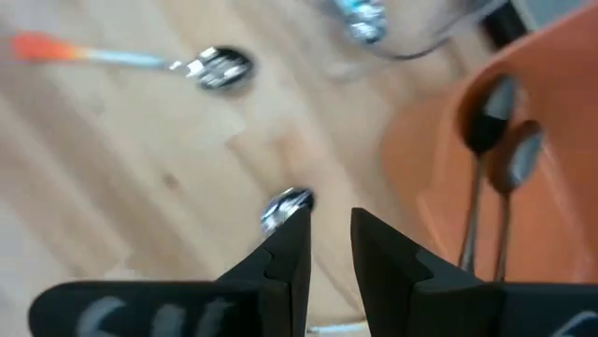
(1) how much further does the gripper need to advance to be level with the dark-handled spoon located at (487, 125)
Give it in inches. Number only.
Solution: 6.0
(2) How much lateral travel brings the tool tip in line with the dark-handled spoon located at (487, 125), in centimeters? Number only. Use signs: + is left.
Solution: -14.2
